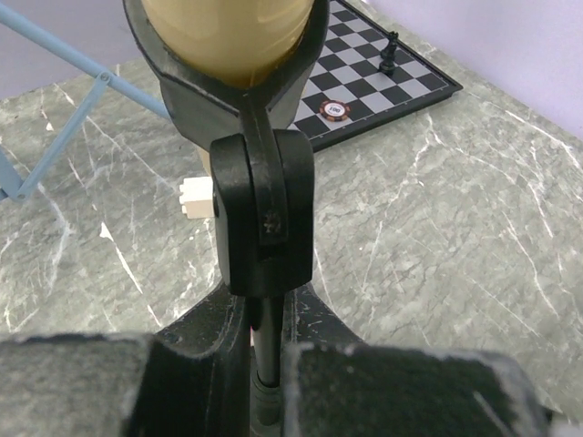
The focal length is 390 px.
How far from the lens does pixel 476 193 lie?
479mm

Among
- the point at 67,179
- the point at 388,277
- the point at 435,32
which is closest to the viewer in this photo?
the point at 388,277

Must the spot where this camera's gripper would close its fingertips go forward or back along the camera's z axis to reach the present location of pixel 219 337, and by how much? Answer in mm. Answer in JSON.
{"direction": "back", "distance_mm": 72}

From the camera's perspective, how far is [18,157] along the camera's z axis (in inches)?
18.36

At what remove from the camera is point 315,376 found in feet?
0.107

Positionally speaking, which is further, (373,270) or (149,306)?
(373,270)

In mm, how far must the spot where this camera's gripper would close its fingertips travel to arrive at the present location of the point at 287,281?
61

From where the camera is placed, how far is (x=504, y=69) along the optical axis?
634 mm

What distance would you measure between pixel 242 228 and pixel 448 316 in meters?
0.353

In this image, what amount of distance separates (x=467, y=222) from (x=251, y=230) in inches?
16.74

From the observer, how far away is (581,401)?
0.340 meters

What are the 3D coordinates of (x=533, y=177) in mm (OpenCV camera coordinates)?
(310, -53, 502)

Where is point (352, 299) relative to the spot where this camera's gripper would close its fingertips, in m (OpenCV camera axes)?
(0.066, 0.061, 0.235)

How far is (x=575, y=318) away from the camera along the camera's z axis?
1.270 ft

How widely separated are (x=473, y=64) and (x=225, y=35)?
2.327 ft

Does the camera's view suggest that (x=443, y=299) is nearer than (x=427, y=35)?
Yes

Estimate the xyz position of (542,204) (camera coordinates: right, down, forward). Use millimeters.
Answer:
(305, -17, 476)

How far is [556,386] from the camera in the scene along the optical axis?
0.346m

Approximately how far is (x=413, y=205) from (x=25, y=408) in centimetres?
46.1

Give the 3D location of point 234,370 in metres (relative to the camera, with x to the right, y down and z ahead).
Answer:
(-0.010, 0.025, 0.066)

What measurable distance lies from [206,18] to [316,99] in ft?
1.526

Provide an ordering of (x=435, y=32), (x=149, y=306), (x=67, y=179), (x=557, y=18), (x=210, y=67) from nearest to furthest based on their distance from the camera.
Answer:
(x=210, y=67) → (x=149, y=306) → (x=67, y=179) → (x=557, y=18) → (x=435, y=32)

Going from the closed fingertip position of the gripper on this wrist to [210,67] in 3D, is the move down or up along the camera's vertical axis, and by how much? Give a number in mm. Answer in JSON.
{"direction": "up", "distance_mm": 55}

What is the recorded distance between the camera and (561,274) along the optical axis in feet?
1.368

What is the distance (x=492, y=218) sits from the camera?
0.458 metres

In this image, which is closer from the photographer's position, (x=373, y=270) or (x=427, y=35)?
(x=373, y=270)

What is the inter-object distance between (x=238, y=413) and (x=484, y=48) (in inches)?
28.91
